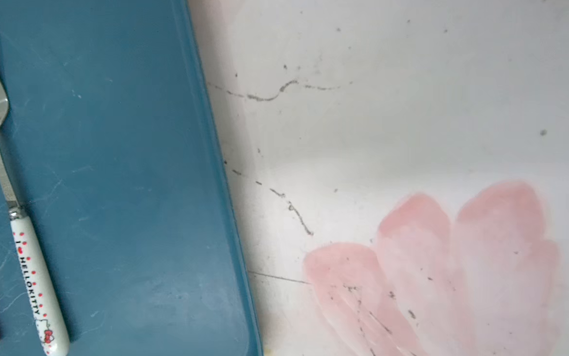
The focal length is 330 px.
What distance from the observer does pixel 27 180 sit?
0.164 m

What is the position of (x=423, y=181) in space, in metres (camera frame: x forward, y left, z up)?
(0.156, -0.058, -0.002)

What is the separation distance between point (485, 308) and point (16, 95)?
253mm

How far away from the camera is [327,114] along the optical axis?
154 mm

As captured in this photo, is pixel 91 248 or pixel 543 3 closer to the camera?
pixel 543 3

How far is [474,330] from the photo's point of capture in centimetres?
16.4

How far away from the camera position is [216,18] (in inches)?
5.93

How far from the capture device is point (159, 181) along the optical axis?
16.0 cm

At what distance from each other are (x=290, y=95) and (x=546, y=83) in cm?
9.6

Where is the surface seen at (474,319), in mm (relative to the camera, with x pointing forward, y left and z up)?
(163, -84, -60)

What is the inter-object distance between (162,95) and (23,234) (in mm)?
112

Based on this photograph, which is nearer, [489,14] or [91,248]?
[489,14]

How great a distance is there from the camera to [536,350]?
0.536 ft

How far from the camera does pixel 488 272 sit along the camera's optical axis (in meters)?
0.160

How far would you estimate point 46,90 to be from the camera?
0.156 meters

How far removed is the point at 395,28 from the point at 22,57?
18.2cm

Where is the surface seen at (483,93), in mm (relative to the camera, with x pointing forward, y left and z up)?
(150, -77, 31)

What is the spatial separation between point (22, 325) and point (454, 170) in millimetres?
258

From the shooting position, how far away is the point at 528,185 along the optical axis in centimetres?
15.4

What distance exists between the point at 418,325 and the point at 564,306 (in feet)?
0.185
